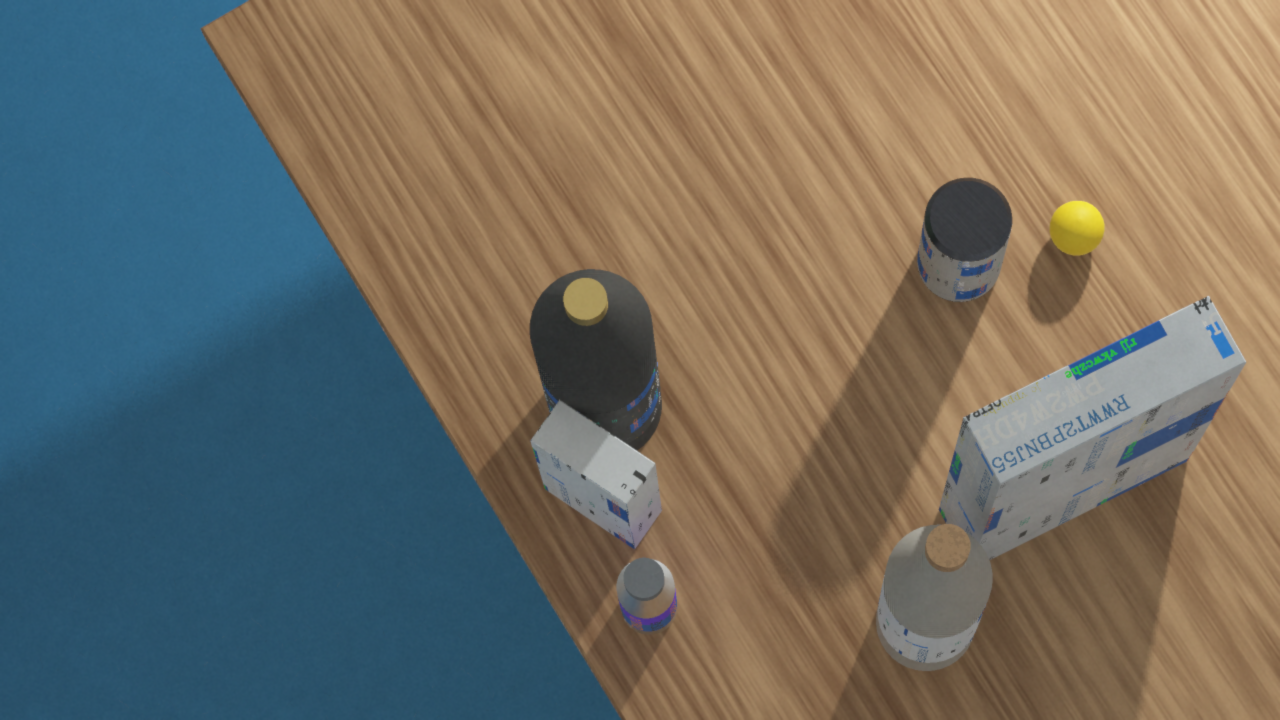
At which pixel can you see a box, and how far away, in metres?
[1090,429], 2.172 metres

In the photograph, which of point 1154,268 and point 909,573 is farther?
point 1154,268

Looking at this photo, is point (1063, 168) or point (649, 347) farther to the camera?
point (1063, 168)

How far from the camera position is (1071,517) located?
8.073 ft

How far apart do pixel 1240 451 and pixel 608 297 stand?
1.827ft

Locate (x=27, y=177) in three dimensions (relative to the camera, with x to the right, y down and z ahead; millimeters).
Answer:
(-666, -198, 3483)

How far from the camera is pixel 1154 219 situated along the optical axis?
2528 millimetres

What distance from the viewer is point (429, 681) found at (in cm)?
332.9

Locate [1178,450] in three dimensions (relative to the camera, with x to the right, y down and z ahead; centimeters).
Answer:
(40.4, 6.8, 240.4)

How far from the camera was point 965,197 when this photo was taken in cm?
241.1

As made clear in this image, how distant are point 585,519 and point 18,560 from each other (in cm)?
108.6

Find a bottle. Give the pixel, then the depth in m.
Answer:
(599, 353), 2.244 m

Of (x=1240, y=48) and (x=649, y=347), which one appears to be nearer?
(x=649, y=347)

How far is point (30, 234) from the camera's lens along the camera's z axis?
11.373 feet

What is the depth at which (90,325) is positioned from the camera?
3438 millimetres

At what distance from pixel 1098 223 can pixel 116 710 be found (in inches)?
51.97

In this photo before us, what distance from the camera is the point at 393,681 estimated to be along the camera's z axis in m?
3.330

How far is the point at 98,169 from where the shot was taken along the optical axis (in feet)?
11.425

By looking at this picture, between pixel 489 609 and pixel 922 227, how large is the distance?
104.2cm
